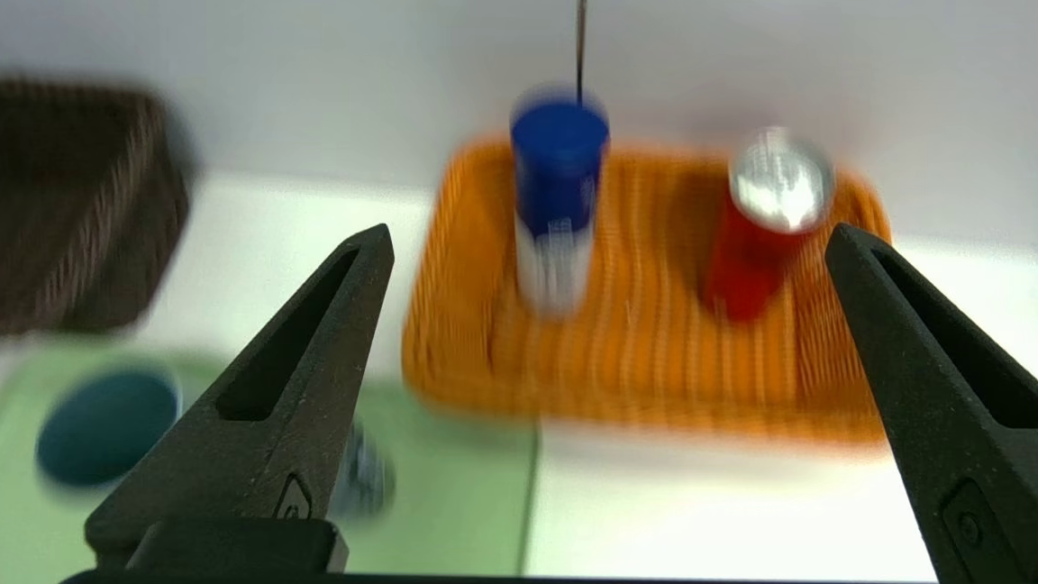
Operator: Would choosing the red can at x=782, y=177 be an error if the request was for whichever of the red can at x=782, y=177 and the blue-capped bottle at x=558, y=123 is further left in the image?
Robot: Yes.
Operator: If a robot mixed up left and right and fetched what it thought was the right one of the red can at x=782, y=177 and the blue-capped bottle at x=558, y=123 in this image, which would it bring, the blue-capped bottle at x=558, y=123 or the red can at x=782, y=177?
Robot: The blue-capped bottle.
